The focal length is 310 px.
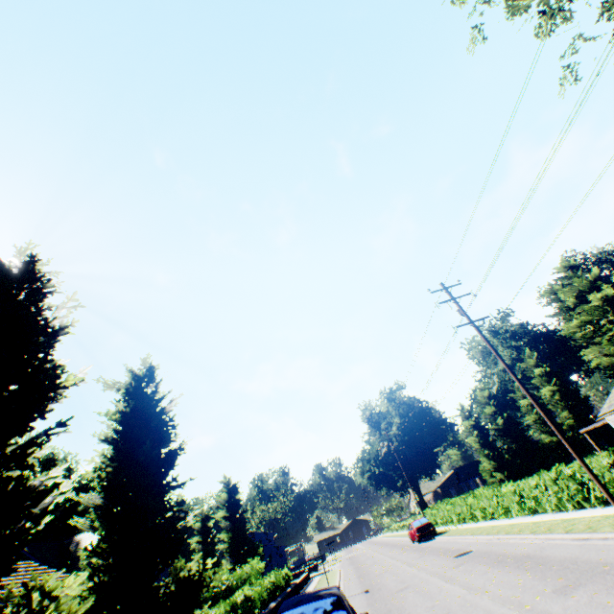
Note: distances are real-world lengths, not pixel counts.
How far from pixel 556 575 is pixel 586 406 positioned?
4870cm

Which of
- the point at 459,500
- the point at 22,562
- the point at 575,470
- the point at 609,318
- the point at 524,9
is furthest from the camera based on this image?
the point at 609,318

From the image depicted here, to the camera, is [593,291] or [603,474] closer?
[603,474]

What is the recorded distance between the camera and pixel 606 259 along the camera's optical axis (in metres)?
61.5

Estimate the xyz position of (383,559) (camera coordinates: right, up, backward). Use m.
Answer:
(6.44, -21.35, -25.92)

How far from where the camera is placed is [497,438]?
45.0 meters

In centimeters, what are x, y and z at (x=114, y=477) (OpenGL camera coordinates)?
(-597, -529, -953)

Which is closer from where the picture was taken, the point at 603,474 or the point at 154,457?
the point at 154,457

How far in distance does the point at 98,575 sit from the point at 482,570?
12454 millimetres

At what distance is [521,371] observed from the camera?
181ft

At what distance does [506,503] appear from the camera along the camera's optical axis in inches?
784

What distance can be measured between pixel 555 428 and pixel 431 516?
3115 cm

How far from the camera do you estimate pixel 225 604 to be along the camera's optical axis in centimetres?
1258

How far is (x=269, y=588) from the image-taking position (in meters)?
18.5

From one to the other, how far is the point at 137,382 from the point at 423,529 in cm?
2838

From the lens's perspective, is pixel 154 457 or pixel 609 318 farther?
pixel 609 318

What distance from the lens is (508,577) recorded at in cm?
927

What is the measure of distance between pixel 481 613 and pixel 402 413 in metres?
56.0

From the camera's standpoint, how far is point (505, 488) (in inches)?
783

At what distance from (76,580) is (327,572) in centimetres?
3707

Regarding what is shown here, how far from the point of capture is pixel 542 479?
15922 millimetres

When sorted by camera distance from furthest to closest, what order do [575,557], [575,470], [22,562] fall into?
[575,470] → [22,562] → [575,557]

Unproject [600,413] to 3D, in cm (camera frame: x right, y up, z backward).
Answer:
(2084, -761, -2183)
